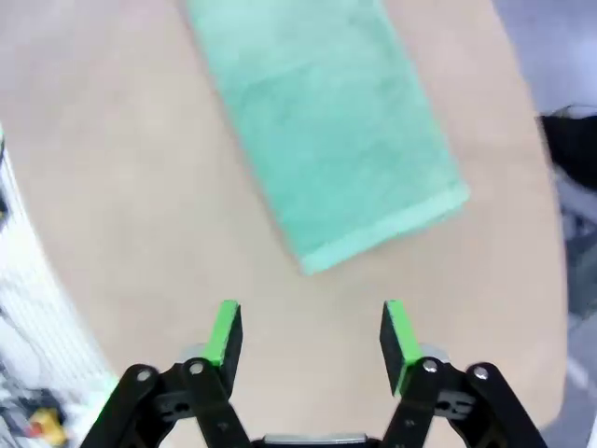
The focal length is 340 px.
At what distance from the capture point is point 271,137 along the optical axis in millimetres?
295

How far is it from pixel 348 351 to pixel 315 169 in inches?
7.66

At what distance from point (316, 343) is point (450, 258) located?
0.17 metres

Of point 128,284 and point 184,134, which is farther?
point 128,284

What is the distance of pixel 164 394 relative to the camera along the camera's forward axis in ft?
0.30

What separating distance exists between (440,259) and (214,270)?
0.746 ft

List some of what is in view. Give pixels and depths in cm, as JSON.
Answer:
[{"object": "towel", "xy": [322, 122], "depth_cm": 29.0}]

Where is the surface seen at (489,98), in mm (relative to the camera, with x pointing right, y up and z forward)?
(186, 131, 278)

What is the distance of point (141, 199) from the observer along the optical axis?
31.3cm

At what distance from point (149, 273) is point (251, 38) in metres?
0.26

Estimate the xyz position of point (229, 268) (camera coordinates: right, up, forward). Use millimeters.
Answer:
(-69, -36, 328)

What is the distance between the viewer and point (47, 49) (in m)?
0.27

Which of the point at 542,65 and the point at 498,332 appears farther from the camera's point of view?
the point at 542,65

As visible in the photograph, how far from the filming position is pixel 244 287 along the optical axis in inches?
13.11

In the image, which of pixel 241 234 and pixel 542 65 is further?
pixel 542 65

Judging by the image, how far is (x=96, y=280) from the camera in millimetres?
340

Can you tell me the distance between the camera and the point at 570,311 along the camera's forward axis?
83.4 cm

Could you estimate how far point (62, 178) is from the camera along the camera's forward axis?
0.31 metres
